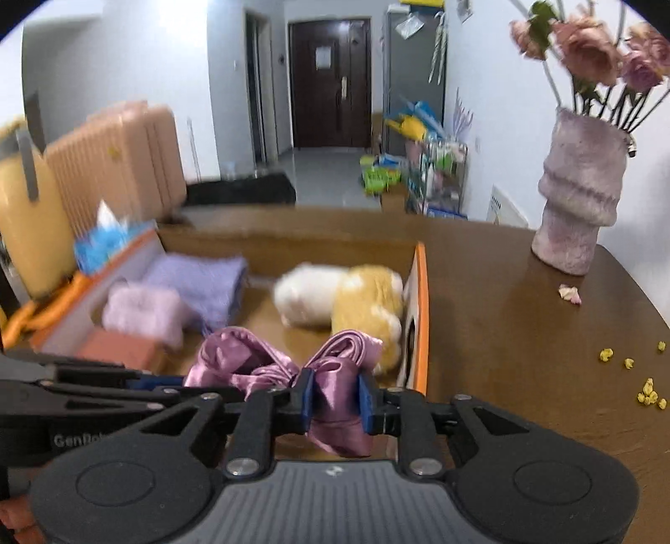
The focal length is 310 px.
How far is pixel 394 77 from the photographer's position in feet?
7.222

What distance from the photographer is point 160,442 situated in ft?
0.186

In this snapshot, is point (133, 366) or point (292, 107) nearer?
point (133, 366)

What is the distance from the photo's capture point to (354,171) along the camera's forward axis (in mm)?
3329

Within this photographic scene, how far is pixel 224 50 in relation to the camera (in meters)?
2.035

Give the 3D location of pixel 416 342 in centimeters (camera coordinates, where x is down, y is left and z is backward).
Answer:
(2.7, -5.3, -20.4)

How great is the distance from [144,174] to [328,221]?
0.333 m

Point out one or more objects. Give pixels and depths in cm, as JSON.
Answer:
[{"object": "pouch", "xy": [200, 280], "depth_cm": 31.3}, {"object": "brown table", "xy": [523, 356], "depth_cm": 26.5}, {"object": "tissue pack", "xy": [108, 243], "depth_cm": 35.6}, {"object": "fuzzy purple vase", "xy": [578, 197], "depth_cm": 30.6}, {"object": "roll", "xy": [142, 312], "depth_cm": 26.1}, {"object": "plush", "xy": [343, 297], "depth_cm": 26.1}]

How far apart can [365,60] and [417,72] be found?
6.121 feet

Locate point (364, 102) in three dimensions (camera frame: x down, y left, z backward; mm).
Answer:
(-2867, -403, -3799)

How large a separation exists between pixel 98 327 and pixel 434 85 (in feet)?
9.718

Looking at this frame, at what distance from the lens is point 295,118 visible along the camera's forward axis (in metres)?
4.054

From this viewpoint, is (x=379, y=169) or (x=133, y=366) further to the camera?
(x=379, y=169)

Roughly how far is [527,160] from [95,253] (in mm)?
1251

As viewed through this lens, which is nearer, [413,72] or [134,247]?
[134,247]

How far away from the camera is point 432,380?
252 millimetres

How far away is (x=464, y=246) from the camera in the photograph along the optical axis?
43.4cm

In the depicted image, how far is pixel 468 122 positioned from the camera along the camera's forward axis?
62.68 inches
